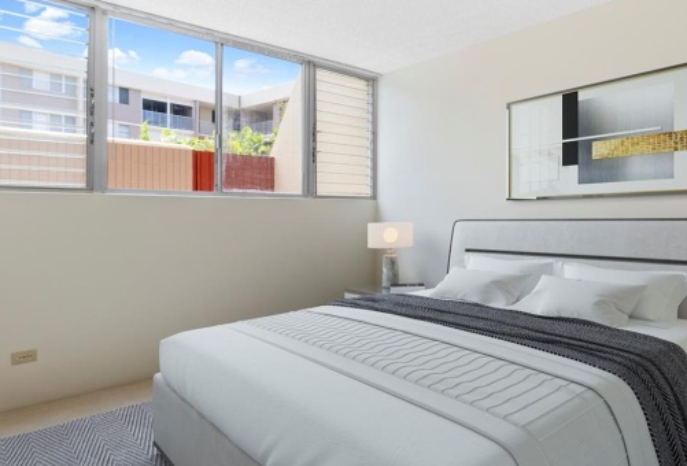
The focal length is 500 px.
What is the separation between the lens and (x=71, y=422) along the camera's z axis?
3240 millimetres

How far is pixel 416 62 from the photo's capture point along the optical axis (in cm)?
468

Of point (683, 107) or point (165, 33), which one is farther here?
point (165, 33)

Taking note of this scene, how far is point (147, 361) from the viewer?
13.1 feet

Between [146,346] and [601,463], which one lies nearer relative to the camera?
[601,463]

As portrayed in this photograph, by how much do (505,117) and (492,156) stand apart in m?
0.33

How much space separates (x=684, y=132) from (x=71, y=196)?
3.94 metres

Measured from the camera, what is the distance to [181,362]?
2397mm

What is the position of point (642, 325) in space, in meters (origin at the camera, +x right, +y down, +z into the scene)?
(1.55, 0.48, 2.38)

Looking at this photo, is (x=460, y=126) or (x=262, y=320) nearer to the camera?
(x=262, y=320)

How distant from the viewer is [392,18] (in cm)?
367

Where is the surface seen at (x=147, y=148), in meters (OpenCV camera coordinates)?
(-1.41, -0.63, 4.02)

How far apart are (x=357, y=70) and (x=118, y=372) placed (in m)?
3.33

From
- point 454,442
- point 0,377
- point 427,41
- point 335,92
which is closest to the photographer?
point 454,442

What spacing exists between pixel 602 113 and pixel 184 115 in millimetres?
3136

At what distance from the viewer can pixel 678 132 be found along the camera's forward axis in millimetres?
2765

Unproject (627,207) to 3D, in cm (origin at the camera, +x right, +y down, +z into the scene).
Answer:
(189, -17, 306)

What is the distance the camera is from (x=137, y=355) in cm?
394

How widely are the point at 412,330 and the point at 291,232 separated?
97.6 inches

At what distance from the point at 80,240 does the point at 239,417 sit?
7.74ft

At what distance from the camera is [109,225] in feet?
12.4

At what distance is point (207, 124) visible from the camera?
428 centimetres

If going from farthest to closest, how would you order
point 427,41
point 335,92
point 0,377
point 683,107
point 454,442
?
point 335,92, point 427,41, point 0,377, point 683,107, point 454,442
